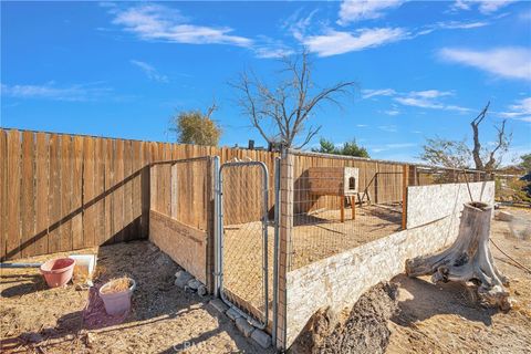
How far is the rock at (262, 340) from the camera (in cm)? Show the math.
Opposite edges: (252, 332), (271, 345)
Real size ≈ 22.3 cm
Size in the image = √((271 − 252)² + (345 − 332)²) = 23 px
Focal length ≈ 250 px
Distance from the camera = focal length × real size / size in the image = 250 × 22.3 / 23 = 242.4 cm
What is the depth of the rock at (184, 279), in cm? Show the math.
Opposite edges: (187, 272), (176, 285)
Real size ≈ 25.3 cm
Size in the image = √((187 − 176)² + (285 − 272)²) = 17 px
Distance from the camera = focal length × real size / size in the image = 250 × 25.3 / 17 = 372.1 cm
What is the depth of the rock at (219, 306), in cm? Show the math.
Opposite edges: (210, 299), (226, 312)
Real size ≈ 23.7 cm
Size in the image = √((226 − 210)² + (312 − 299)²) = 21 px
Distance from the camera = focal length × real size / size in the image = 250 × 23.7 / 21 = 282.1 cm
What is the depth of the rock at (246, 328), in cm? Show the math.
Opposite edges: (235, 319), (251, 334)
Real size ≈ 22.4 cm
Size in the image = √((251 − 235)² + (334 − 319)²) = 22 px
Distance from the camera = focal length × real size / size in the image = 250 × 22.4 / 22 = 254.5 cm
